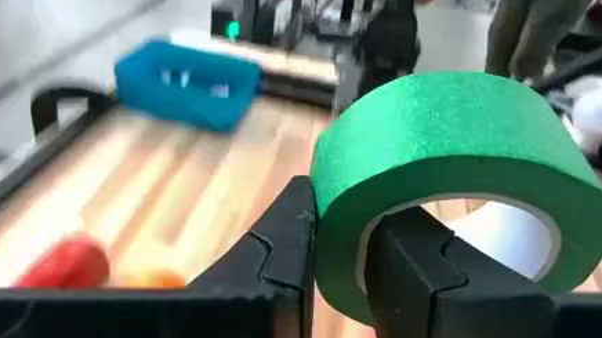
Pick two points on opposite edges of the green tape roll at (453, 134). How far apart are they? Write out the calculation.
Real size ≈ 5.2 cm
Opposite edges: (319, 211), (589, 166)
Size in pixels = √((589 - 319)² + (211 - 166)²) = 274 px
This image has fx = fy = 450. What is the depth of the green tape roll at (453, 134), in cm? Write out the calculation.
Depth = focal length · real size / size in pixels = 450 · 5.2 / 274 = 8.5 cm
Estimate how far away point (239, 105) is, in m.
0.640
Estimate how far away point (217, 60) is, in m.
0.699
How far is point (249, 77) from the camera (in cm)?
66.6
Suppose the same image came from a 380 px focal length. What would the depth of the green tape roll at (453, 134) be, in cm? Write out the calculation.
Depth = focal length · real size / size in pixels = 380 · 5.2 / 274 = 7.2 cm
